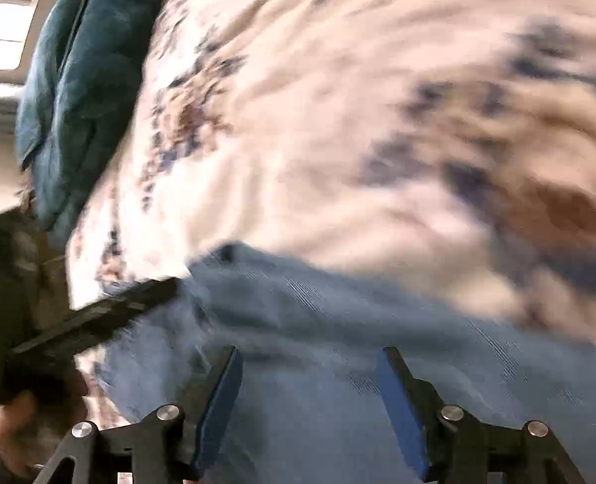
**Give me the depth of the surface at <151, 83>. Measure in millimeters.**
413 millimeters.

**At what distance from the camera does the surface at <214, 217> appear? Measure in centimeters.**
27 centimeters.

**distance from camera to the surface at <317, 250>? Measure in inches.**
8 inches.

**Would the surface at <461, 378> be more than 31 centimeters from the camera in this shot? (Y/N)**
N.

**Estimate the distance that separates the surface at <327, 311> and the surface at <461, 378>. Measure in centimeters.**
8 centimeters.

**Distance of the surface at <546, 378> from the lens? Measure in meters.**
0.10 meters.

